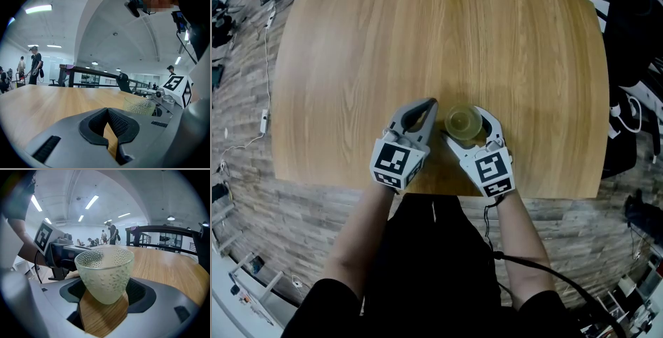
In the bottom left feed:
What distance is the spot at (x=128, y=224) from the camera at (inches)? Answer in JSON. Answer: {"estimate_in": 169.2}
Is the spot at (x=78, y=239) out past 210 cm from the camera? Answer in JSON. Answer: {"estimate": true}
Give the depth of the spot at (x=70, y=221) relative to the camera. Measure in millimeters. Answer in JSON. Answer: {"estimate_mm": 4011}
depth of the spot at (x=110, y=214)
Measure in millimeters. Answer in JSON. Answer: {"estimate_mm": 4459}
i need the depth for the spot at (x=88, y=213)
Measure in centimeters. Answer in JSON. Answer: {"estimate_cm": 376.0}
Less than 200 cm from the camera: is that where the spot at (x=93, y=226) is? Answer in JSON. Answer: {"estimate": false}
